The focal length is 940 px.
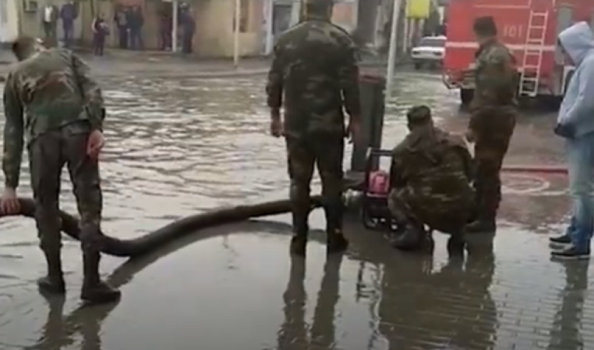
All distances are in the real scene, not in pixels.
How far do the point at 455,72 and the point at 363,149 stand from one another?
12.1 m

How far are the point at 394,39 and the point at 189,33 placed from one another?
67.8 ft

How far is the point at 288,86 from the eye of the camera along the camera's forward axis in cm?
686

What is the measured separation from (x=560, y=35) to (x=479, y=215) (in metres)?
1.71

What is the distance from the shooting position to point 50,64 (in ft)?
18.5

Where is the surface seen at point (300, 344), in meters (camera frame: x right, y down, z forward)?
(0.02, 0.95, 5.30)

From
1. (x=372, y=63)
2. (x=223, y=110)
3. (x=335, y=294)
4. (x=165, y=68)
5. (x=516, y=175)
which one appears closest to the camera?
(x=335, y=294)

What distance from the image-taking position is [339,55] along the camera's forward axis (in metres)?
6.75

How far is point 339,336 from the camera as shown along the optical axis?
543 cm

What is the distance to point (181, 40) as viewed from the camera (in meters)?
37.6

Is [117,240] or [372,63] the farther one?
[372,63]

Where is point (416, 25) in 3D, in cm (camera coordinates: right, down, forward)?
(526, -658, 4150)

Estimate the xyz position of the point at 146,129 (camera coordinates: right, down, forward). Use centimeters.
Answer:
(-232, -69, 1447)

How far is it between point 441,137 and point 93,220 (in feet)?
9.28

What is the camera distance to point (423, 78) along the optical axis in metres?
30.5

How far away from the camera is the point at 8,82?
226 inches

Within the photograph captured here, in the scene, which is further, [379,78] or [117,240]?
[379,78]

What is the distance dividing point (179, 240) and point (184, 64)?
24834 mm

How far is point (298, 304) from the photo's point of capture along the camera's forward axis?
600cm

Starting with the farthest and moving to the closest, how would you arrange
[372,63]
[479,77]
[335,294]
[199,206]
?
[372,63] > [199,206] > [479,77] > [335,294]

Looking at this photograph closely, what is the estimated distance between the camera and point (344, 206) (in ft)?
26.6

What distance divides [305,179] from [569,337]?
90.0 inches
